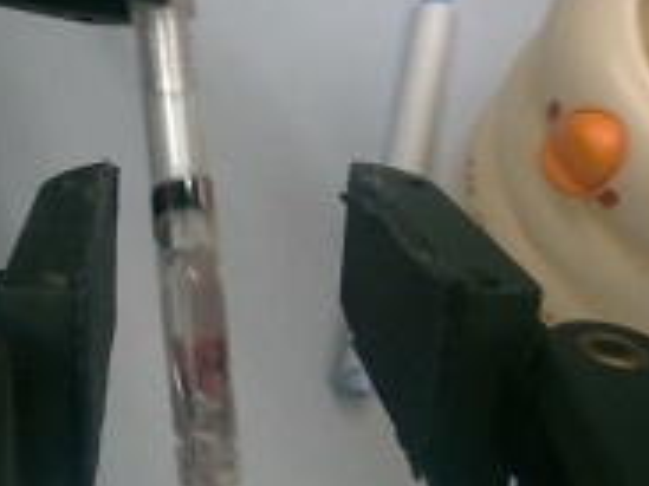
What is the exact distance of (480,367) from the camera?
0.083 meters

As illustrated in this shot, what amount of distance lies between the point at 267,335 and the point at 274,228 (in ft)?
0.116

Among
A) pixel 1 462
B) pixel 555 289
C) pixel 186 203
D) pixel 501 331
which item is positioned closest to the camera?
pixel 1 462

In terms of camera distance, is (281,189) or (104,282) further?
(281,189)

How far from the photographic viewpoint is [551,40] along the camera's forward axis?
18.9 cm

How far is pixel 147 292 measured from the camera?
246 mm

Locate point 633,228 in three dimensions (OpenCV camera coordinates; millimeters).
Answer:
(64, -4, 181)

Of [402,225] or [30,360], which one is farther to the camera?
[402,225]

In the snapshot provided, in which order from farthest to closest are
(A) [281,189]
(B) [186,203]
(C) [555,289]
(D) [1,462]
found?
1. (A) [281,189]
2. (C) [555,289]
3. (B) [186,203]
4. (D) [1,462]

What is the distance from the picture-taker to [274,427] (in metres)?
0.237

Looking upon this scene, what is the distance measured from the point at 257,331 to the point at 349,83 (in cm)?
9.5

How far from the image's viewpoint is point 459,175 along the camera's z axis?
0.270 m

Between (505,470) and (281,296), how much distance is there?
0.165m

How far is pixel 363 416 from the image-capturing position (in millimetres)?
241

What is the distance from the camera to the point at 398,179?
0.355 feet

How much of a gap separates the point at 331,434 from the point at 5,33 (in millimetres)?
185

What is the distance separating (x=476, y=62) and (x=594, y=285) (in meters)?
0.107

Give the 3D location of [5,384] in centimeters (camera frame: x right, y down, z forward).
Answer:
(-2.7, 1.2, 6.3)

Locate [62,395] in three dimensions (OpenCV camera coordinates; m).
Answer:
(-0.026, 0.015, 0.074)

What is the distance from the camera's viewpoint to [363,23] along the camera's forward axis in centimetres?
28.7

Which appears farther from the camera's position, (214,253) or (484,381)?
(214,253)

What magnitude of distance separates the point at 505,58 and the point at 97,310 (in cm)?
23.5

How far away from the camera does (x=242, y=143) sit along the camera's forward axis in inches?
10.49
